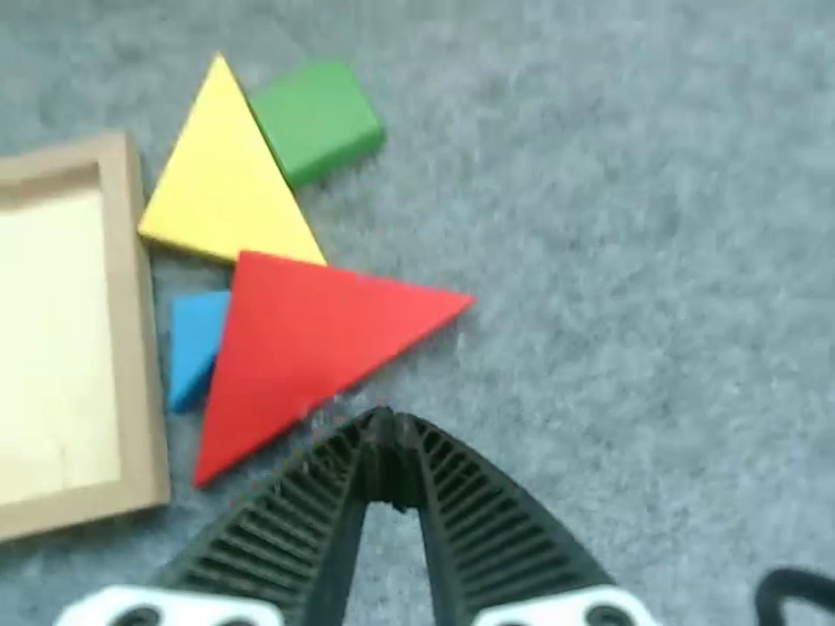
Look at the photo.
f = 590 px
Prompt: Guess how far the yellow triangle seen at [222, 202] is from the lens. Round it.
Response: It's about 7 in away.

